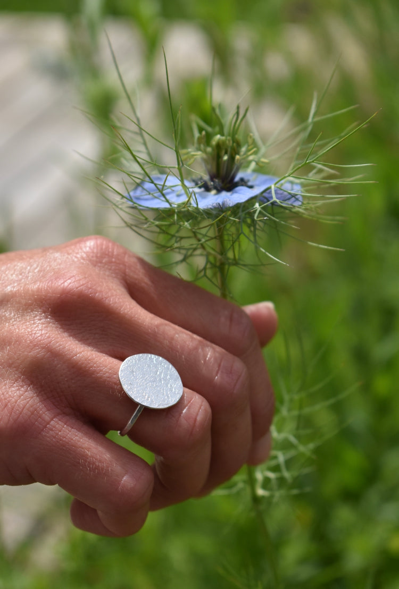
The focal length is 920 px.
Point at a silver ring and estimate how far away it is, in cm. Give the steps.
Position in the image: (149, 384)
Edges: (125, 435), (158, 355)
Apparent span = sqrt((158 - 125)^2 + (435 - 355)^2) = 87 px
True span ≈ 2.4 cm
Depth = focal length * true span / apparent span = 920 * 2.4 / 87 = 25.4 cm
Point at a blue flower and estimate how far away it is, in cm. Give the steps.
Position in the image: (213, 198)
Edges: (126, 195), (299, 191)
Apparent span = sqrt((299 - 126)^2 + (195 - 191)^2) = 173 px
True span ≈ 5.2 cm
Depth = focal length * true span / apparent span = 920 * 5.2 / 173 = 27.7 cm
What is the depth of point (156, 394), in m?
0.257
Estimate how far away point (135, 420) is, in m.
0.254
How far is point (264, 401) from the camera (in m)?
0.289
